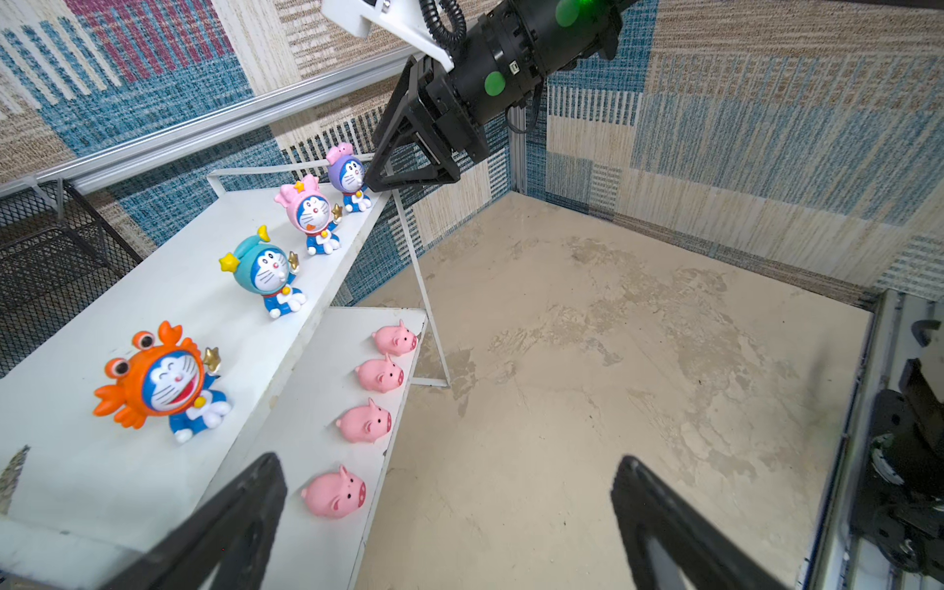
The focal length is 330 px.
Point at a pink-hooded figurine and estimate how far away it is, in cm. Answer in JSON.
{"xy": [306, 205], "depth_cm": 22.7}
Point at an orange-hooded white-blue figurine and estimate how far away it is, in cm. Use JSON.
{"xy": [165, 377], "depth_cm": 13.9}
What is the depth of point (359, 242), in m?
0.266
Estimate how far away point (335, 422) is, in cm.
34.2
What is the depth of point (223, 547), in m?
0.070
